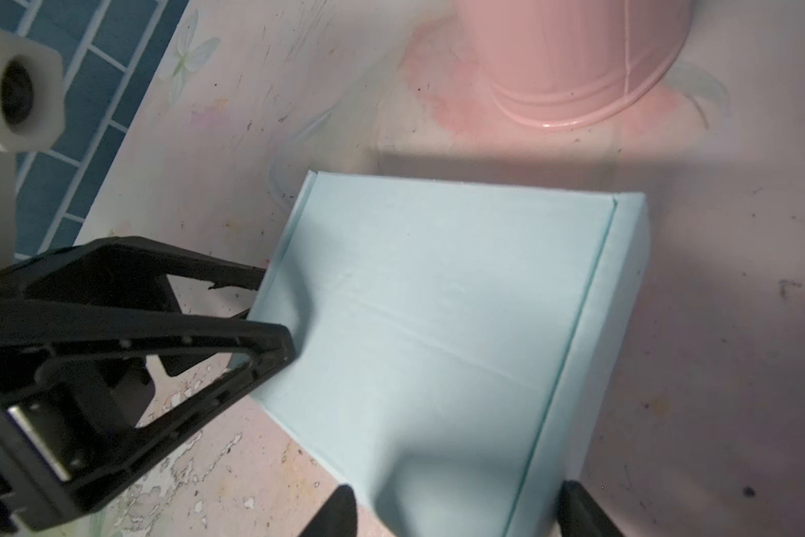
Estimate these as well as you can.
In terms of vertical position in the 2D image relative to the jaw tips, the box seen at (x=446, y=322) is further up.
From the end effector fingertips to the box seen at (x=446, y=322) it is 47 mm.
